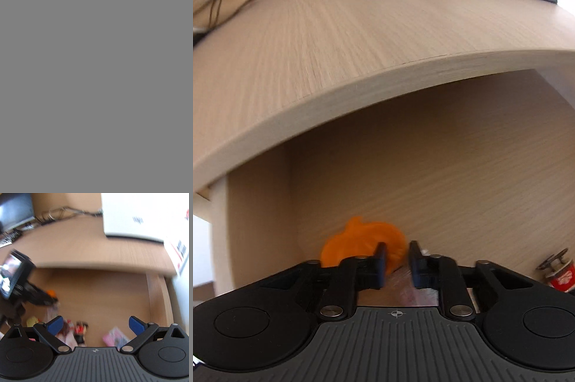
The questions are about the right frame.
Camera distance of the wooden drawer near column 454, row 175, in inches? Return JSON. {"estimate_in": 8.4}
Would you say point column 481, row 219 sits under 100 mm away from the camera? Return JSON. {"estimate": false}
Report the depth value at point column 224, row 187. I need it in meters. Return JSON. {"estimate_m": 0.121}
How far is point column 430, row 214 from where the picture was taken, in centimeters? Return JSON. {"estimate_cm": 20.3}
